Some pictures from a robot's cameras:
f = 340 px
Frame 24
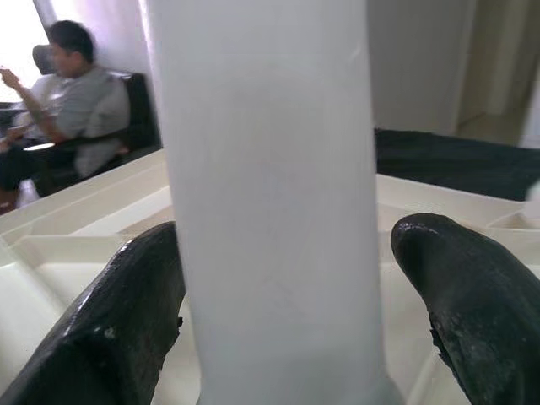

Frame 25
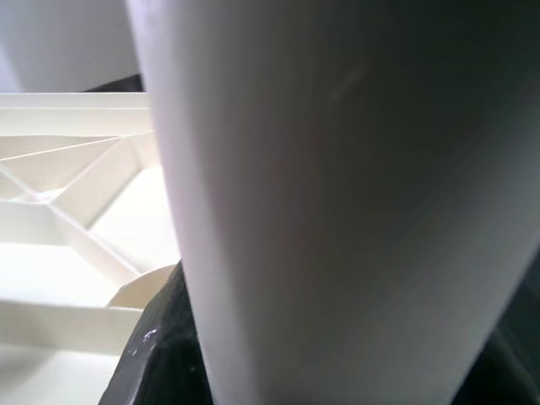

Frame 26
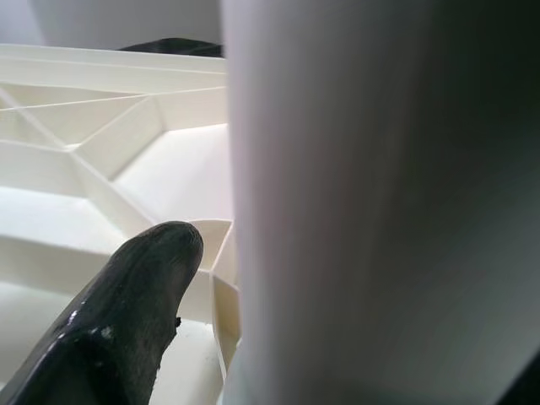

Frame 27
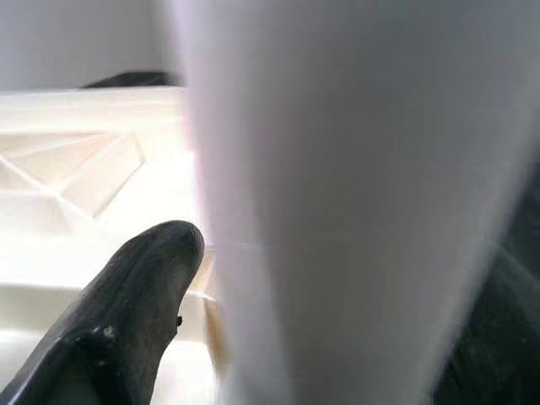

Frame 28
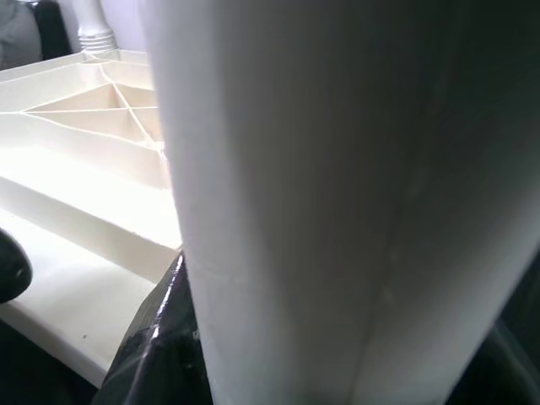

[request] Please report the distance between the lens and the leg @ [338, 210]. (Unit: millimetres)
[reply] 50 millimetres
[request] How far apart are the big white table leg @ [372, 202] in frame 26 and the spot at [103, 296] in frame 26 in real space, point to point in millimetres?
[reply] 51 millimetres
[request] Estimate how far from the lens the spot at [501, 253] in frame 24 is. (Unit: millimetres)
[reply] 69 millimetres
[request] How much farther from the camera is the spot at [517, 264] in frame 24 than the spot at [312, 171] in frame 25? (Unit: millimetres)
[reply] 21 millimetres
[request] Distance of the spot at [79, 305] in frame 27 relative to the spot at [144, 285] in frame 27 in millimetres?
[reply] 12 millimetres
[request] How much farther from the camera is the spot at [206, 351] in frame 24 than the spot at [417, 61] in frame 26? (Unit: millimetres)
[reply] 23 millimetres
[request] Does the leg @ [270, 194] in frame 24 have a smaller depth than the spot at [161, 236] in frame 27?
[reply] Yes
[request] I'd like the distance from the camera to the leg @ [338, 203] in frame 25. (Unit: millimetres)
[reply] 47 millimetres
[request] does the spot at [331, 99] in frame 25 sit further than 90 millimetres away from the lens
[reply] No
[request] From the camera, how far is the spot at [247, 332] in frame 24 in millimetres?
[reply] 62 millimetres
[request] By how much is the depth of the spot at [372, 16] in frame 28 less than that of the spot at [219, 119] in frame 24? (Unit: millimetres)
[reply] 22 millimetres
